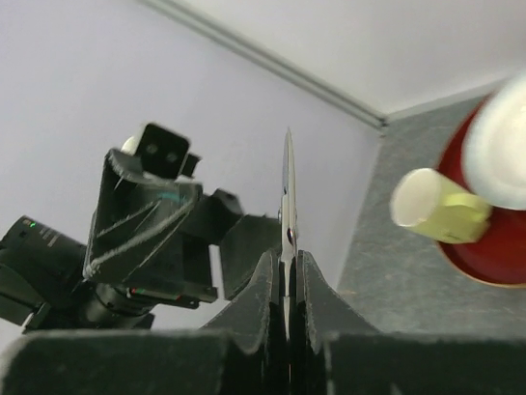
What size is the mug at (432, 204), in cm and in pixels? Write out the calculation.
Actual span ≈ 13.1 cm
Edges: (395, 189), (487, 226)
Span in the image = √((487 − 395)² + (226 − 189)²) = 99 px
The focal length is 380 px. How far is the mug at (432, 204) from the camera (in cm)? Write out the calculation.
Distance = focal length × actual span / span in the image = 380 × 13.1 / 99 = 50.3 cm
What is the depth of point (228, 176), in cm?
77.1
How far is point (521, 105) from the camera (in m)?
0.502
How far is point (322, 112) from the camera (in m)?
0.854
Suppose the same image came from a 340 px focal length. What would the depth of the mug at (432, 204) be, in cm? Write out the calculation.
Distance = focal length × actual span / span in the image = 340 × 13.1 / 99 = 45.0 cm
